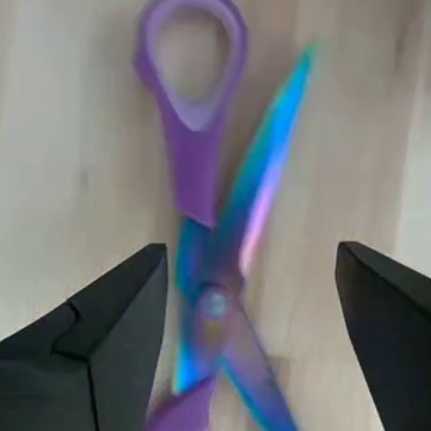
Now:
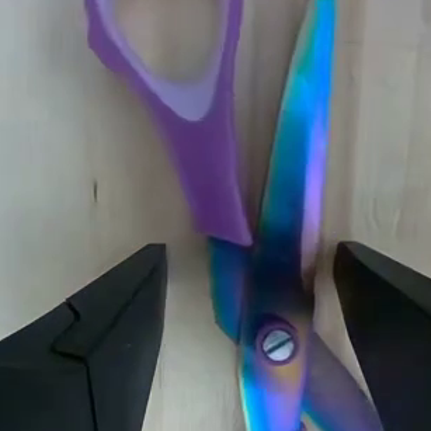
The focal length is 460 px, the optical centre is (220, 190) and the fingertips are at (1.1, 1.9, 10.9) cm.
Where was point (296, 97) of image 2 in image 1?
[269, 130]
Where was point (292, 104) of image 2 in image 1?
[265, 134]
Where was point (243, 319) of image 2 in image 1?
[192, 283]
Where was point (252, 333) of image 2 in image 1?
[195, 295]
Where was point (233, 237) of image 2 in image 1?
[202, 220]
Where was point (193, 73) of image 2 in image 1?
[200, 100]
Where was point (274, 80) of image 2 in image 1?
[245, 119]
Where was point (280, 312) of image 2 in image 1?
[220, 280]
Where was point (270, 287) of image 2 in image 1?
[215, 262]
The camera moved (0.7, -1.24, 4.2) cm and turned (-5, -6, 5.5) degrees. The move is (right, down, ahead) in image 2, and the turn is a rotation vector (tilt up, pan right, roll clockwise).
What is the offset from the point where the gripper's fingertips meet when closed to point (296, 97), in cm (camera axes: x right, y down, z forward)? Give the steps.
In image 1: (269, 130)
Lens distortion: too large to triangulate
Depth by eye ~ 9.8 cm
Right of the camera = (x - centre x) * depth / focal length = (296 - 220) * 9.8 / 460 = 1.6 cm
Down from the camera = (y - centre y) * depth / focal length = (97 - 190) * 9.8 / 460 = -2.0 cm
Offset = (right, down, depth) - fingertips = (1.6, -2.0, 9.8) - (1.1, 1.9, 10.9) = (0.5, -3.9, -1.1) cm
Between the fingers? no
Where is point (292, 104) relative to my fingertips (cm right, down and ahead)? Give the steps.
In image 1: (265, 134)
Lens distortion: too large to triangulate
Depth by eye ~ 9.9 cm
Right of the camera = (x - centre x) * depth / focal length = (292 - 220) * 9.9 / 460 = 1.5 cm
Down from the camera = (y - centre y) * depth / focal length = (104 - 190) * 9.9 / 460 = -1.9 cm
Offset = (right, down, depth) - fingertips = (1.5, -1.9, 9.9) - (1.1, 1.9, 10.9) = (0.4, -3.8, -1.0) cm
Between the fingers? no
